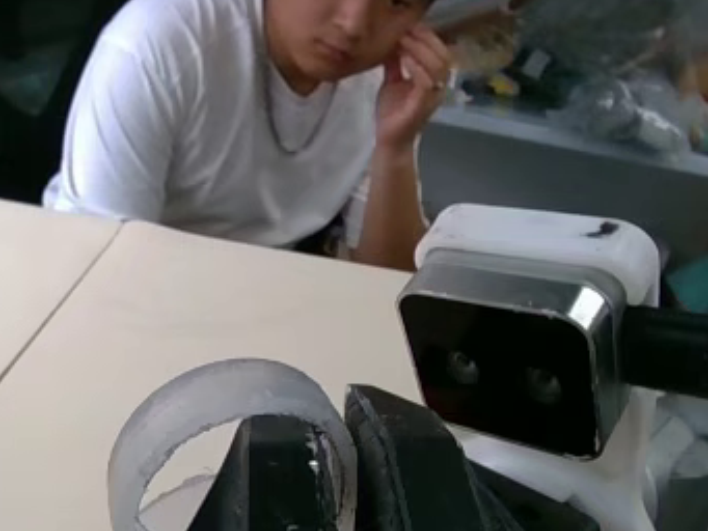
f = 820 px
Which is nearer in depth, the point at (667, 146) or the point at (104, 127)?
point at (104, 127)
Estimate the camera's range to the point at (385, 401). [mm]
95
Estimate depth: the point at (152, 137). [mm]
901
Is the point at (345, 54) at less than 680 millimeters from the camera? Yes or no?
no
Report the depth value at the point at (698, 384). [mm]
153
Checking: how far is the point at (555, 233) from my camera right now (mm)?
160
